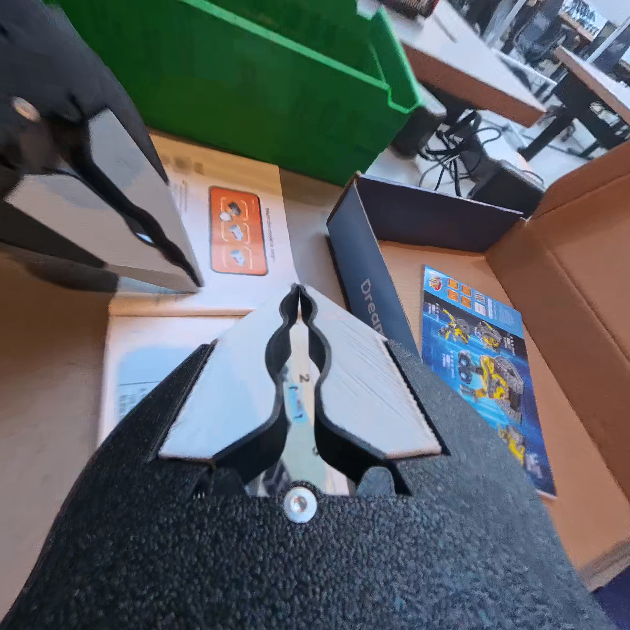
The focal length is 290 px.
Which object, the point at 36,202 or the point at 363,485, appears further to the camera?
the point at 36,202

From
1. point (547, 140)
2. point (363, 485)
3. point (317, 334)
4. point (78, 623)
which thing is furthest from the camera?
point (547, 140)

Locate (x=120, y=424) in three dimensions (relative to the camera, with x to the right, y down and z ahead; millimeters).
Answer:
(-47, 26, 68)

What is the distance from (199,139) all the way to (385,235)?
20.3cm

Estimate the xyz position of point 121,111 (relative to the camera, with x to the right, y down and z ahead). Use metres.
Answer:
(-0.093, -0.097, 0.137)

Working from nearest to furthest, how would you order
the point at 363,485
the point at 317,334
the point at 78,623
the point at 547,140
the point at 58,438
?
the point at 78,623
the point at 363,485
the point at 317,334
the point at 58,438
the point at 547,140

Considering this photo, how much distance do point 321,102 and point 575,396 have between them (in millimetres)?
360

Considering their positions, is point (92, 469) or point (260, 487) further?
point (260, 487)

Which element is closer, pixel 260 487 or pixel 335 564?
pixel 335 564

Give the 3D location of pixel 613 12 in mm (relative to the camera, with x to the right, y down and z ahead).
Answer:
(2111, -2153, 2214)

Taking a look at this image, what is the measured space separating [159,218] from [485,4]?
142.31 inches

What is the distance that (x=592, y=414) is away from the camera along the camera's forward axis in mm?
285

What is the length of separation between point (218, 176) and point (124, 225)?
0.483ft

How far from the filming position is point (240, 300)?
214 mm

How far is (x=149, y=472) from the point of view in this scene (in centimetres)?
5.8

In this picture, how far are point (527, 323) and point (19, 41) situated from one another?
0.42 m

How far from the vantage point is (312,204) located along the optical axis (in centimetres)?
30.1

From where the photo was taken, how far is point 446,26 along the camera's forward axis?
0.63 meters

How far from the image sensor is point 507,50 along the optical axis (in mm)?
3830

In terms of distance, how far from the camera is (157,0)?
0.19 m

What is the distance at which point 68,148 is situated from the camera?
0.432 feet

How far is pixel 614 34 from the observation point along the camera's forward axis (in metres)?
2.33

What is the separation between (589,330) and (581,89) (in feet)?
6.74
